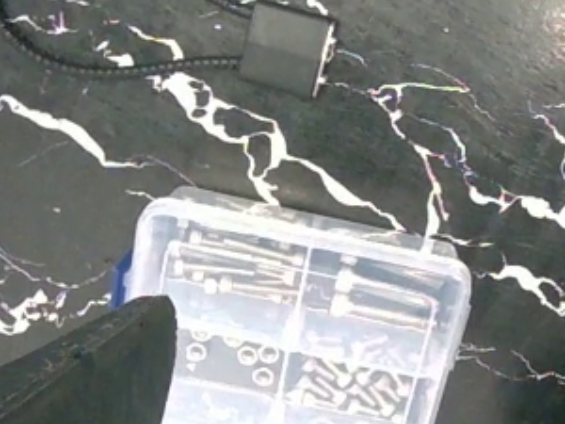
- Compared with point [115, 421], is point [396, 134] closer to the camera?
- no
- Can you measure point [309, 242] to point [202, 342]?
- It's about 6.1 cm.
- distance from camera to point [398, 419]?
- Estimated at 34.7 cm.
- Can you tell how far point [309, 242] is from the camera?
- It's roughly 33.5 cm from the lens.
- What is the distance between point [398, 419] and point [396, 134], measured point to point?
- Roughly 12.2 cm in a straight line.
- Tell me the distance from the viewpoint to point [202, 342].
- Point [202, 342] sits about 34.6 cm away.
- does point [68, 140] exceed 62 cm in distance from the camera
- no
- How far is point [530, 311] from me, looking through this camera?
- It's about 36.4 cm away.
